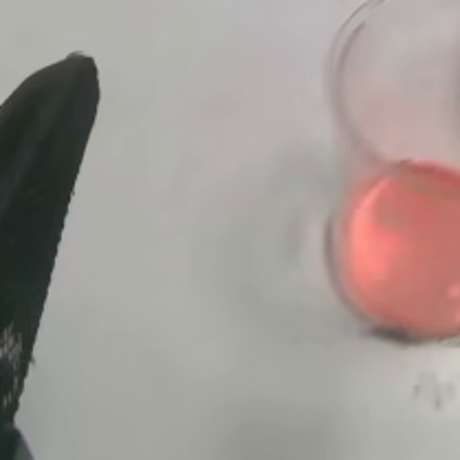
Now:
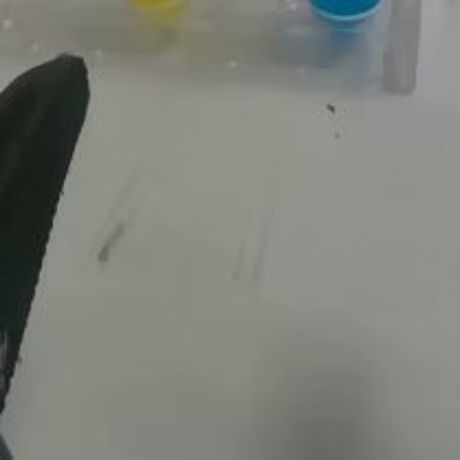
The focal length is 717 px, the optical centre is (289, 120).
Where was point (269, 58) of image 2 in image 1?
out of view
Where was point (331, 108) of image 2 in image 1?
out of view
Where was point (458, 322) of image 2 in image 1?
out of view
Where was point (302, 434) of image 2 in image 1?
out of view
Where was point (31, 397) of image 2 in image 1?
out of view
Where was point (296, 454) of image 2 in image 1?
out of view
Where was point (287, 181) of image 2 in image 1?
out of view
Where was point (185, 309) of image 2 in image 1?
out of view
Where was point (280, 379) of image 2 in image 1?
out of view
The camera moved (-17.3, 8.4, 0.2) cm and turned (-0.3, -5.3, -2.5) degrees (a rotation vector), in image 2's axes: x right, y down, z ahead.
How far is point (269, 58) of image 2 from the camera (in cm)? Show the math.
Same point in image 1: out of view, so can't triangulate
Depth ≈ 29.2 cm
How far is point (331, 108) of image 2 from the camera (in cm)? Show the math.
Same point in image 1: out of view, so can't triangulate
Depth ≈ 27.6 cm
